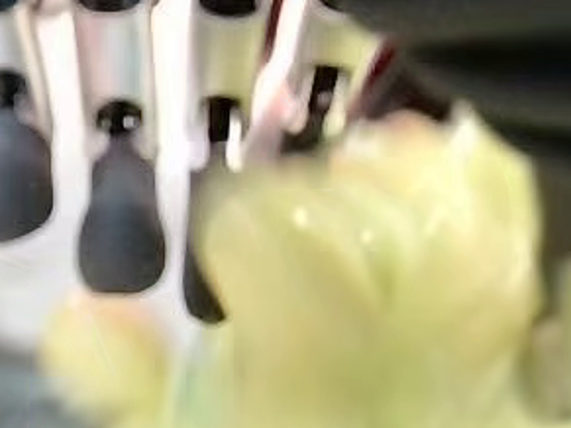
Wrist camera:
point (322, 391)/point (234, 71) farther from lens: point (234, 71)
point (387, 173) camera range: 96 millimeters
range point (59, 389) to point (234, 71): 135 millimeters
point (413, 352) depth from viewpoint: 91 millimeters
far object point (59, 389) vs point (230, 222): point (59, 389)
viewer distance to point (344, 199): 88 millimeters
